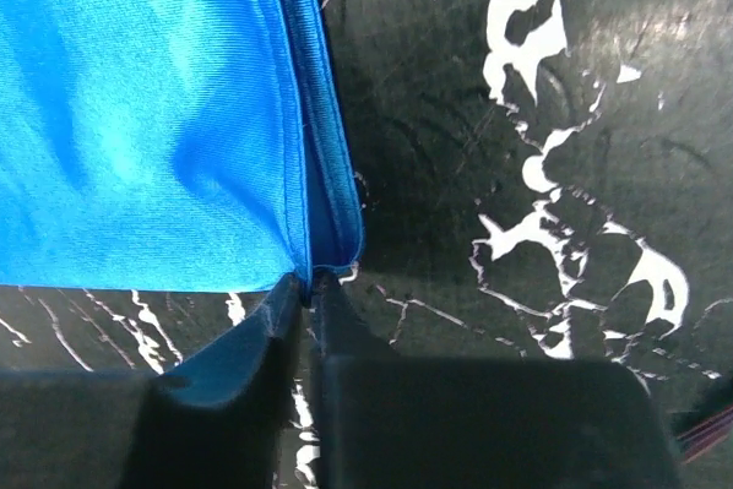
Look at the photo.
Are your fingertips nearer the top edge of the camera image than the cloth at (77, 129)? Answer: no
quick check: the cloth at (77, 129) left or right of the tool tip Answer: left
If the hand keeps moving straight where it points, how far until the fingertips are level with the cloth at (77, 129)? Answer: approx. 3.7 cm
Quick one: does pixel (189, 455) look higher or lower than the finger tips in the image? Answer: lower
